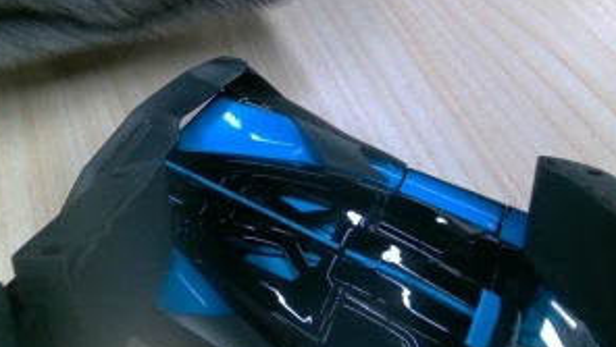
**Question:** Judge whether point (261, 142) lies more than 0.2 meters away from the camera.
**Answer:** No.

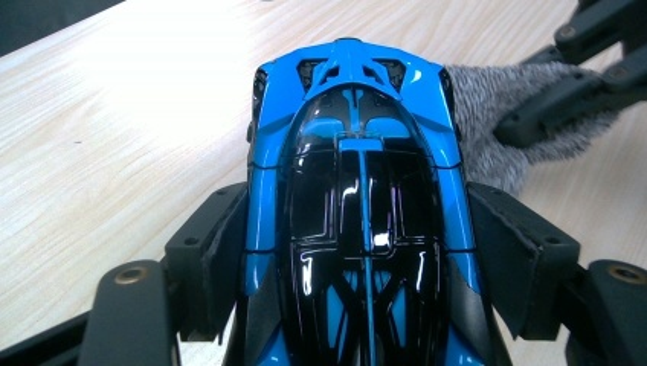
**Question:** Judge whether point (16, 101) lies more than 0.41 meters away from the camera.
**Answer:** No.

